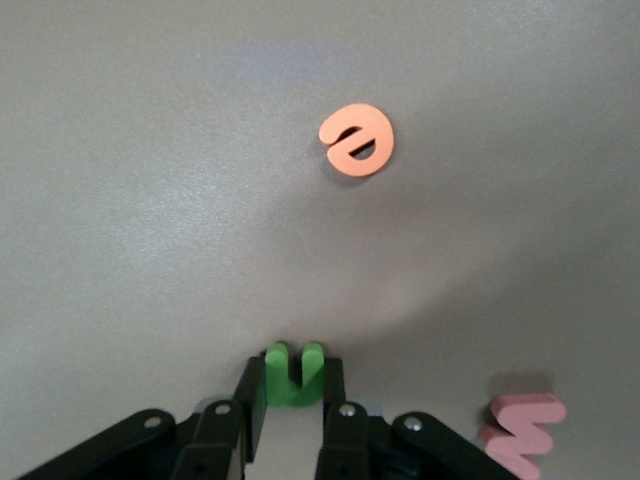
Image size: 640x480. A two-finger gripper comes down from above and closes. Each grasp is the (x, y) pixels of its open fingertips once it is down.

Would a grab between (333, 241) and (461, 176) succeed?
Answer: No

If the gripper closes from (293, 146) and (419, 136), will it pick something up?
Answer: Yes

